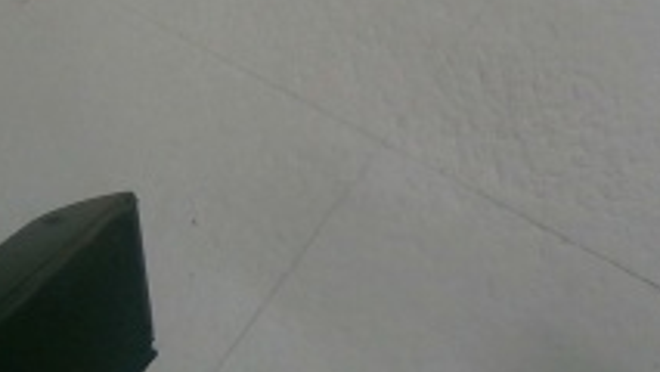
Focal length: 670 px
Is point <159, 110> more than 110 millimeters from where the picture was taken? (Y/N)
Y
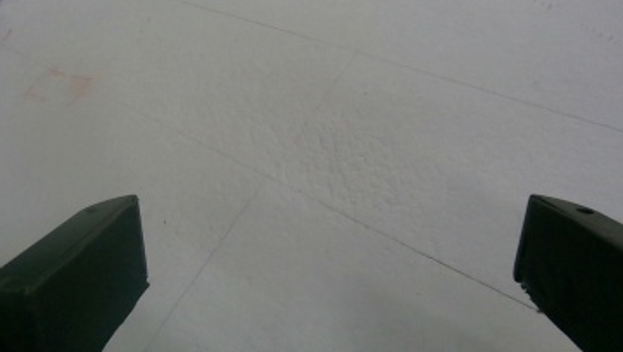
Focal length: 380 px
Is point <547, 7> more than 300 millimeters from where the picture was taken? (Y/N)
N
